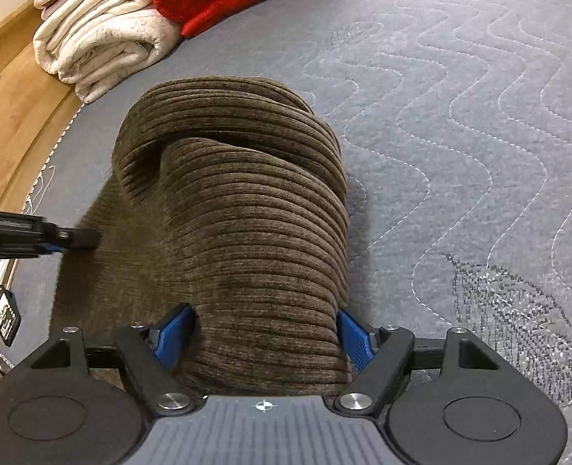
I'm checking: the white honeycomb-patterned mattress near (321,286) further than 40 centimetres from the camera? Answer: White honeycomb-patterned mattress not found.
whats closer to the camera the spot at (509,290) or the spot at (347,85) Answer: The spot at (509,290).
